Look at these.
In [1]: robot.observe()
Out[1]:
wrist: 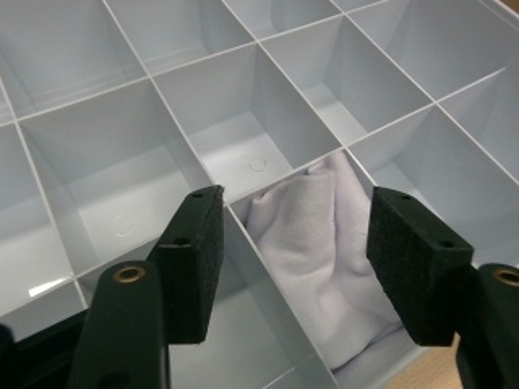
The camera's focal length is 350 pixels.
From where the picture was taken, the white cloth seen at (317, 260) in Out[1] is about 20 centimeters away.
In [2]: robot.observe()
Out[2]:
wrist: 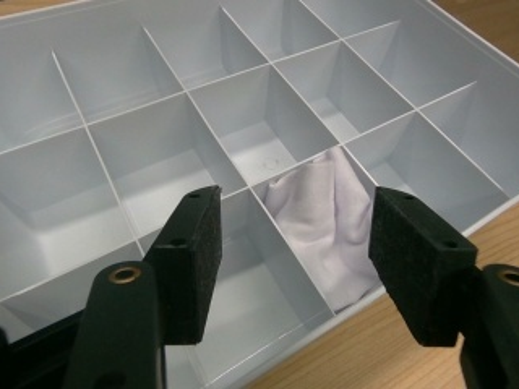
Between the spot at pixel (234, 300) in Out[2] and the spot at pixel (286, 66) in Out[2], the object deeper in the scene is the spot at pixel (286, 66) in Out[2].
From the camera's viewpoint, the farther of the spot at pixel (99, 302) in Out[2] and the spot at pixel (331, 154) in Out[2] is the spot at pixel (331, 154) in Out[2].
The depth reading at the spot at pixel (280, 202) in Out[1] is 21 centimeters.
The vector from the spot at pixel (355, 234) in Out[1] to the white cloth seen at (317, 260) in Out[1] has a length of 3 centimeters.
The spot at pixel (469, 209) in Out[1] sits 24 centimeters from the camera.
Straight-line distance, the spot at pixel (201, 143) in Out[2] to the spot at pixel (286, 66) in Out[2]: 9 centimeters.
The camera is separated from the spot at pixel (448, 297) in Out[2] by 7 centimeters.
